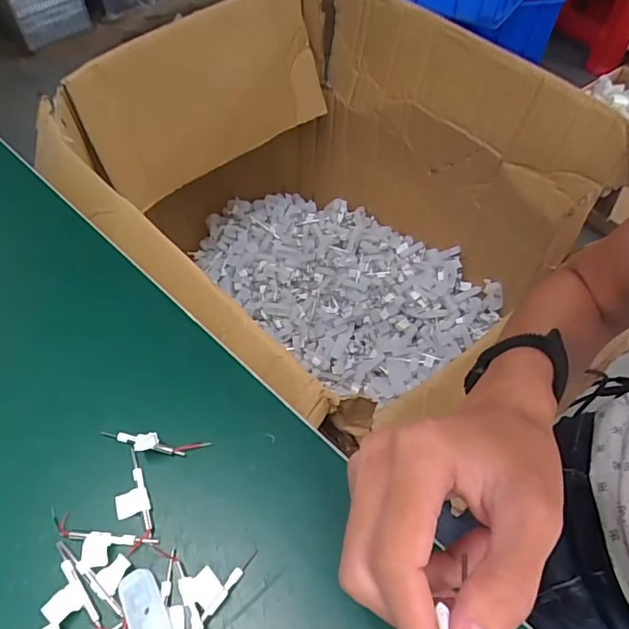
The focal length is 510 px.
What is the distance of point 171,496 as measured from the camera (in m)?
0.309

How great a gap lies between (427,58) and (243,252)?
0.390 metres

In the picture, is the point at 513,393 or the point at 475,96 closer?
the point at 513,393

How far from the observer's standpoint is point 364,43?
727 millimetres

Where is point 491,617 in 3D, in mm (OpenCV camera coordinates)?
(61, 105, 172)

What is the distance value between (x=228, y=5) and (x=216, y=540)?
2.056ft

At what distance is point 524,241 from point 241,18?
458 mm

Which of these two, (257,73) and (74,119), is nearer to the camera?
(74,119)

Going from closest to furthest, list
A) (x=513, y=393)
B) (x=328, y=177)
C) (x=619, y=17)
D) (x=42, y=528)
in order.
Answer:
(x=513, y=393) < (x=42, y=528) < (x=328, y=177) < (x=619, y=17)

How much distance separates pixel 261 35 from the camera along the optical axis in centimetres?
68.8

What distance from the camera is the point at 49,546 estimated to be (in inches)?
11.33

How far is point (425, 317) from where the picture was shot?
0.799 m

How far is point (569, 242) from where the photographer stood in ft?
1.947

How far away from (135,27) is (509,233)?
1.331 metres

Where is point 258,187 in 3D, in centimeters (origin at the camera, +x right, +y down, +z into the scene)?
(-9.8, -21.8, 88.4)

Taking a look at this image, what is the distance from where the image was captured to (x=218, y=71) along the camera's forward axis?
2.276ft

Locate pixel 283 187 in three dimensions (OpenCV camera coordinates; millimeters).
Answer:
(-57, -227, 922)

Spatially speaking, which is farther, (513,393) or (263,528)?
(263,528)

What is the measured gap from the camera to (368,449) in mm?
223

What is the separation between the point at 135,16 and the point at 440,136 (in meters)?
1.150

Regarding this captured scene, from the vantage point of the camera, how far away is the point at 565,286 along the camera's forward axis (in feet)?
1.313

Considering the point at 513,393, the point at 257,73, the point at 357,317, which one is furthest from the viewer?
the point at 357,317

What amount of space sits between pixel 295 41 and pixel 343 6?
0.077 metres
